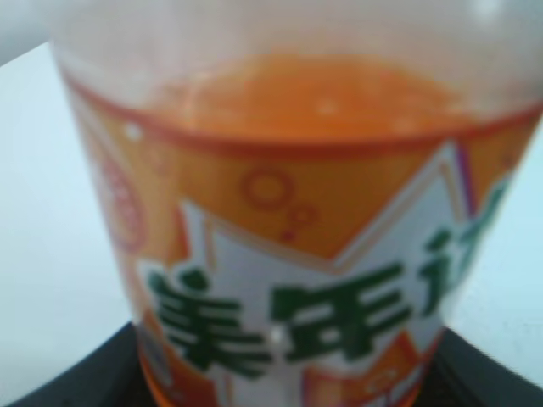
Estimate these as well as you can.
What depth does the camera see the point at 3,206 at? Use centimeters.
25.1

What is the distance between the camera and the point at 41,215? Use centimeters.
24.6

Depth reading at the point at 6,312? Use centimeters.
19.7

Which one is more in the foreground, the point at 498,389 or the point at 3,87?
point at 498,389

Work out how far the point at 2,155 is from the camera's viewpoint. Use centimeters.
28.8

Measure the point at 3,206 to the point at 498,389, straight line. Use centimeters.
26.9

Tell me the distance from the viewpoint to the point at 130,353. Use centimeters.
8.3

